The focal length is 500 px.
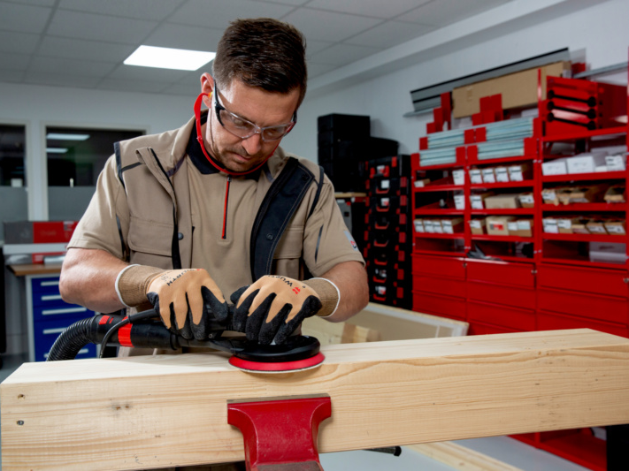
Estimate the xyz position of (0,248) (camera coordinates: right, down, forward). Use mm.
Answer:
(-2923, 123, 4657)

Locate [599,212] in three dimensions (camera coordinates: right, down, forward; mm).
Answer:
(1675, -135, 2991)

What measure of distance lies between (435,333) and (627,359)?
2780mm

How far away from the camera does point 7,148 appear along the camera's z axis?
5688 millimetres

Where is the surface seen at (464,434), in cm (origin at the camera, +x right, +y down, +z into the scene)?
(26, 34, 87)

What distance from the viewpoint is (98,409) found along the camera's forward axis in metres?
0.73

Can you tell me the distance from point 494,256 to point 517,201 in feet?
1.35

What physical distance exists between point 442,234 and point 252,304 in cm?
323

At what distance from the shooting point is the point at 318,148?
499cm

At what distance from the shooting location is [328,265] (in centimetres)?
132

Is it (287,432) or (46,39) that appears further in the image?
(46,39)

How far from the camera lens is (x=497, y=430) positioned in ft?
2.90

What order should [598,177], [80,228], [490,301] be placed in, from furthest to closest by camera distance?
1. [490,301]
2. [598,177]
3. [80,228]

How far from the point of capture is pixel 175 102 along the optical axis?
6578 mm

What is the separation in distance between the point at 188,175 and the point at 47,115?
18.0ft

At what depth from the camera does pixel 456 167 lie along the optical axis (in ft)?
13.3

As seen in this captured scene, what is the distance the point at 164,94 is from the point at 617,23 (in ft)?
16.6

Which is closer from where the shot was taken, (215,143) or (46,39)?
(215,143)

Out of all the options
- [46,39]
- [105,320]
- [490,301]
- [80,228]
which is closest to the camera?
[105,320]

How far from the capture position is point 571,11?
3.45 m

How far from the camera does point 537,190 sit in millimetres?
3118

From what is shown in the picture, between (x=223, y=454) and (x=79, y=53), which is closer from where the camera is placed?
(x=223, y=454)

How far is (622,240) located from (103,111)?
566 centimetres
